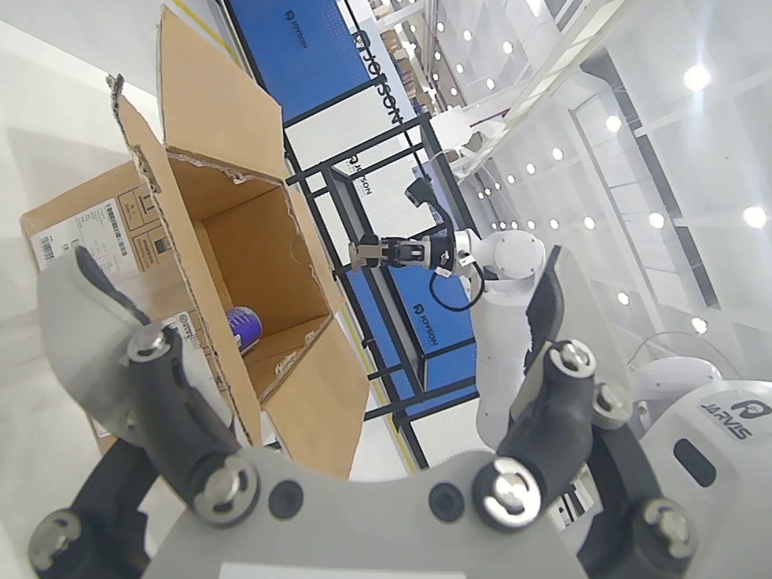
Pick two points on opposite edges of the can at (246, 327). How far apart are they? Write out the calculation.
True size ≈ 5.6 cm
Endpoints: (239, 307), (253, 345)
Size in pixels = √((253 - 239)² + (345 - 307)²) = 40 px
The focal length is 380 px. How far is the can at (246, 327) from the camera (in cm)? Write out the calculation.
Depth = focal length × true size / size in pixels = 380 × 5.6 / 40 = 53.2 cm
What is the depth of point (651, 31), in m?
3.87
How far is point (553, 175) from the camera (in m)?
5.88
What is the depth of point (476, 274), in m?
0.61
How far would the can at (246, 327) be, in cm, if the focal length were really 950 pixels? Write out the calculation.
Depth = focal length × true size / size in pixels = 950 × 5.6 / 40 = 133.0 cm
